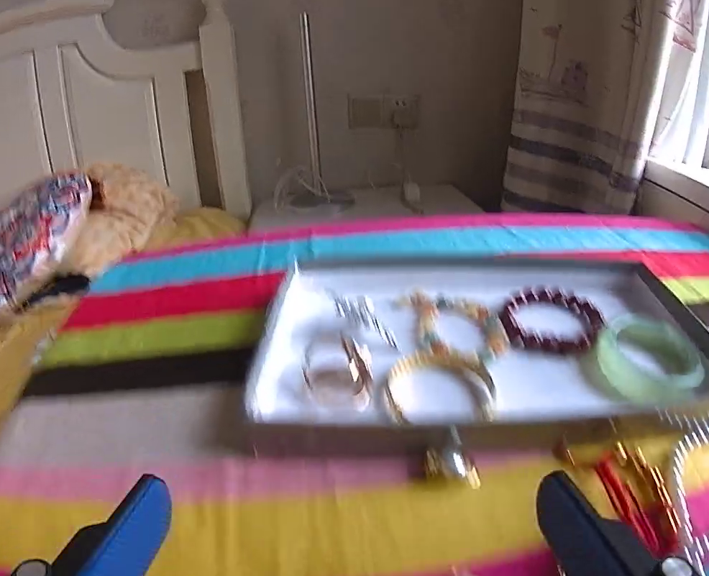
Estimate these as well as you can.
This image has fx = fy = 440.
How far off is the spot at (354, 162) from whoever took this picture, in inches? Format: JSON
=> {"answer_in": 43.7}
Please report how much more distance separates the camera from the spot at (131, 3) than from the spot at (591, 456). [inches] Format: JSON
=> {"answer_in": 25.1}
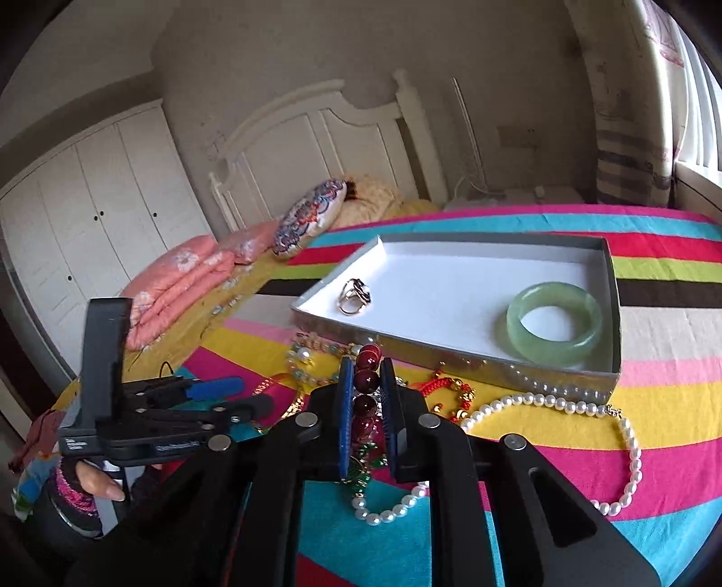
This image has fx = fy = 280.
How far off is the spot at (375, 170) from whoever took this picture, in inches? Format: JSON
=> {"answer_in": 44.0}
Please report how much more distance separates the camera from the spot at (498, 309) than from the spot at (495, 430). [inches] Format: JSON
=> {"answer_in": 3.2}
